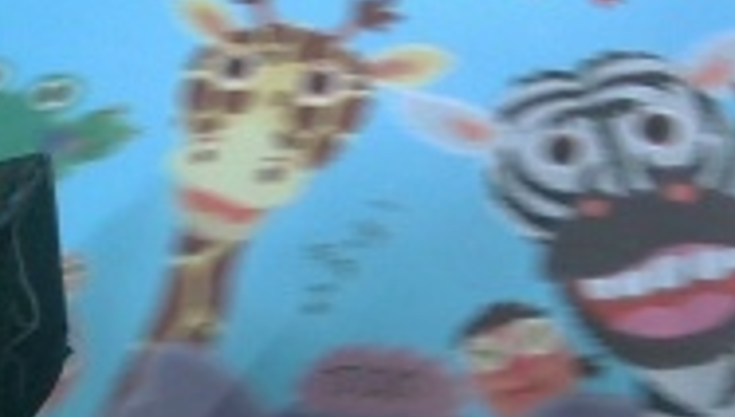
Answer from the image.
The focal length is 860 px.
How distant is point <402, 198> from point <442, 289> (mm)? 17 millimetres.
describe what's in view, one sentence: A blurry cartoon picture of animals, including a giraffe and a zebra, on a blue background, with a dark object at the left edge.
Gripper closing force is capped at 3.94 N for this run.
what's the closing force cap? The closing force cap is 3.94 N.
What distance is point <729, 190> from the camera at (mm)? 154 millimetres.
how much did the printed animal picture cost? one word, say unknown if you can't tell Unknown
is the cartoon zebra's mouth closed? No, the zebra's mouth is open, showing its teeth and tongue.
Tell me how far it is between point <363, 80> and the point at <442, 100>. Report lengths in mm. 15 millimetres.
